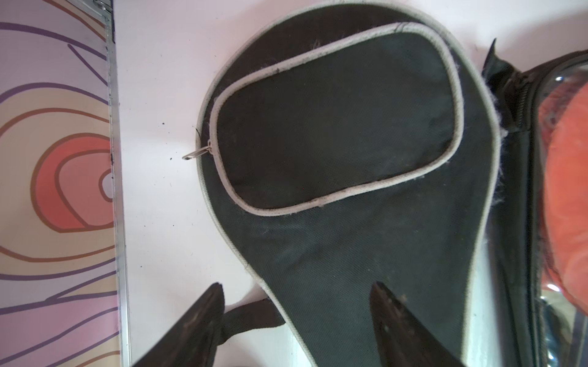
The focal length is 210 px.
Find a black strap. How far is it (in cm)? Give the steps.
Pixel: (256, 315)
Edges: (242, 305), (250, 329)
Apparent size = sqrt((250 - 242)^2 + (329 - 305)^2) = 25 px
Actual size: about 2.2 cm
Distance from the camera = focal length * actual size / apparent size = 210 * 2.2 / 25 = 18.5 cm
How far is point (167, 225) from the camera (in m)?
0.190
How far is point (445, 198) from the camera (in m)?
0.128
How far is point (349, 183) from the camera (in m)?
0.124
